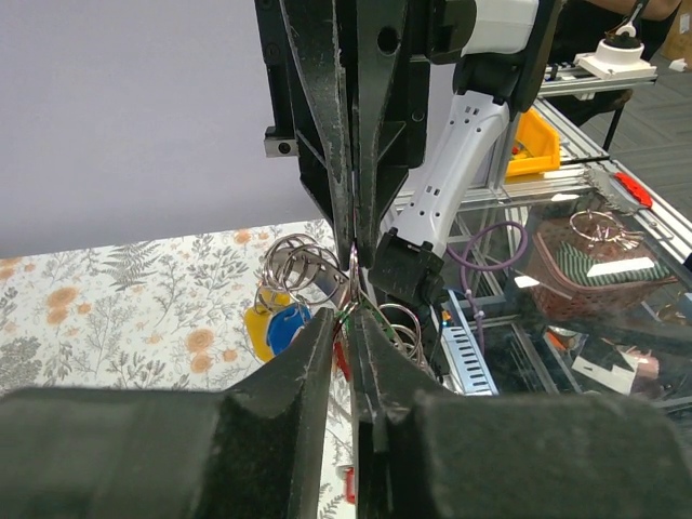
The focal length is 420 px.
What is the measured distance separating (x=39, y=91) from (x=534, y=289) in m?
0.800

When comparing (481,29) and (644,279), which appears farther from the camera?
(644,279)

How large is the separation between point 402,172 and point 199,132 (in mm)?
597

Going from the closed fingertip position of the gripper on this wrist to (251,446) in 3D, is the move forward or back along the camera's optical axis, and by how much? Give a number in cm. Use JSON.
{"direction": "back", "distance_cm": 11.0}

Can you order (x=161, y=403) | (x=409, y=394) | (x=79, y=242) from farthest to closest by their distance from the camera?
(x=79, y=242) → (x=409, y=394) → (x=161, y=403)

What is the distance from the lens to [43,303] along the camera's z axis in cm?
66.2

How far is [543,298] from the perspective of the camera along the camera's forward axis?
2.061 ft

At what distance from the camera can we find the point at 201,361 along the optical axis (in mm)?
572

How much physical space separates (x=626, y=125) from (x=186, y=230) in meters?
3.022

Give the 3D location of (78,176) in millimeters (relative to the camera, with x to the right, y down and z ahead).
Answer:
(-464, -152, 714)

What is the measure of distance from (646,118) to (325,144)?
3.492 metres

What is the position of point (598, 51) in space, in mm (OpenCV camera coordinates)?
(723, -619, 1202)

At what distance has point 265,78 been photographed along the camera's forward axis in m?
0.653

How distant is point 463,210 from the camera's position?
806 mm

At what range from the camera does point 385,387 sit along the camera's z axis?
0.078 m

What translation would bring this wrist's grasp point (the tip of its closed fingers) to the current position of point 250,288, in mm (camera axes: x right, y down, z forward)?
(-153, 18, 519)

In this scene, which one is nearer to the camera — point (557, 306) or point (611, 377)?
point (611, 377)

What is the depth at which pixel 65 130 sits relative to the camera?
2.160 feet

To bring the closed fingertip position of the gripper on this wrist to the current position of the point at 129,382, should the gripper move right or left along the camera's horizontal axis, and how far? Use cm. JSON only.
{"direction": "left", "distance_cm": 28.8}

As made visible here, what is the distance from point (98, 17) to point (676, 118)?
11.358 ft

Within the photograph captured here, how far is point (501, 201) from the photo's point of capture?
0.813 meters

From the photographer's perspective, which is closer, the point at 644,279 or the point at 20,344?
the point at 20,344

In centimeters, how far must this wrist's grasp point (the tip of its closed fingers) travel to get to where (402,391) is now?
7.5

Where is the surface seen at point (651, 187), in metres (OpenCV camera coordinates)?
(1.637, -0.421, 2.247)

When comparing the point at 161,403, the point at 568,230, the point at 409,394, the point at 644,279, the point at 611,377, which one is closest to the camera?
the point at 161,403

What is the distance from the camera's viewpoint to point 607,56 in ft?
3.849

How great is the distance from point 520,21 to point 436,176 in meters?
0.176
